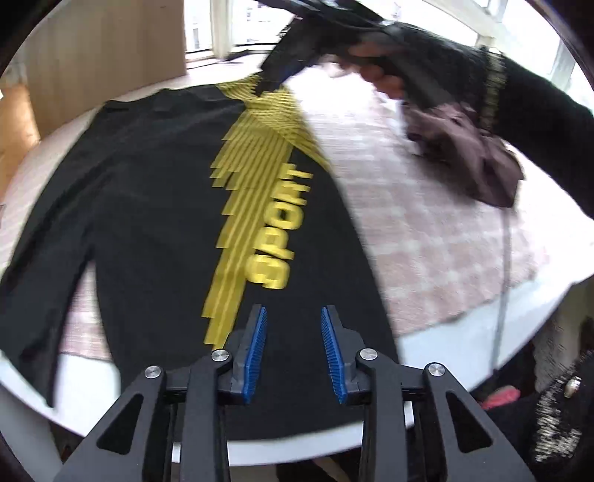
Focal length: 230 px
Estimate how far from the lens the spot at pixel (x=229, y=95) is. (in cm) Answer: Approximately 26 centimeters.
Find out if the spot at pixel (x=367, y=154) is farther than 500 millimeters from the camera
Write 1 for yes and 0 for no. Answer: 0
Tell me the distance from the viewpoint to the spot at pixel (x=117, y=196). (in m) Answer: Around 0.17 meters.
